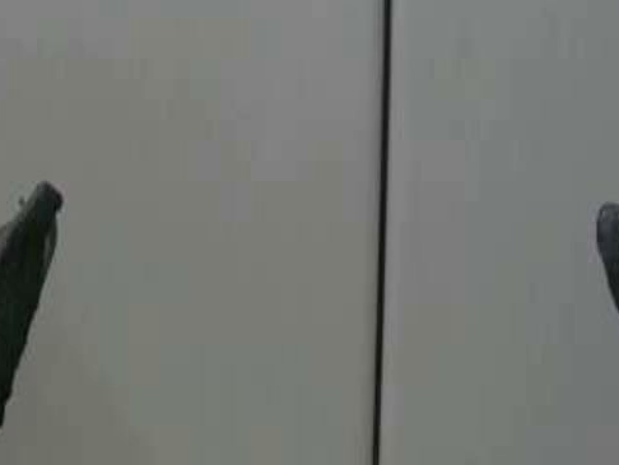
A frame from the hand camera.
Distance of the point at (563, 314) from the lens? Roughly is fine. Reply in plain English.

I'd say 59 centimeters.

For this image, determine the depth of the point at (257, 274). Roughly is fine. Reply in plain English.

61 centimeters, roughly.

How far does the camera sit from the point at (608, 163)? Roughly is fine. Reply in plain English.

Around 55 centimeters.

Between the point at (147, 449) and the point at (581, 153), which is at greater depth? Reply in plain English.

It's the point at (147, 449).

how far away is the point at (545, 401) from the camera in this shot
Roughly is fine. Reply in plain English.

The point at (545, 401) sits about 61 centimeters away.

how far apart the point at (581, 153) and the point at (563, 314)
Roughly is fine. Reply in plain English.

Best guess: 11 centimeters.

